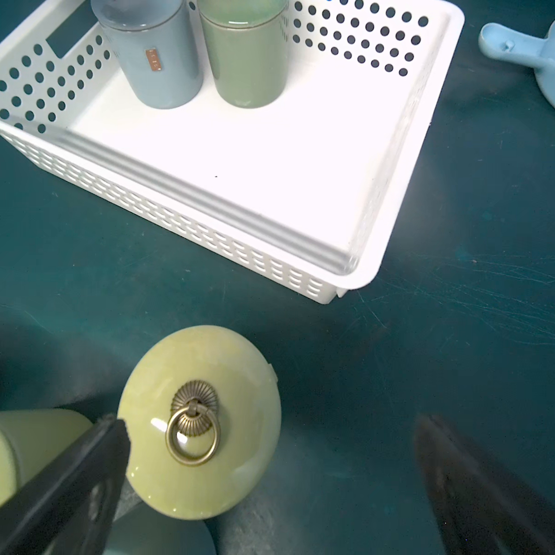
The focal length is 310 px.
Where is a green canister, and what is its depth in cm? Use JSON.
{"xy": [245, 27], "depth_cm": 25.9}
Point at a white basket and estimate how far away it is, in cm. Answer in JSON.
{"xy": [279, 183], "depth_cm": 30.5}
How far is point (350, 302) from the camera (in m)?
0.264
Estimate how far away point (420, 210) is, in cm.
29.3
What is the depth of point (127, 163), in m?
0.314
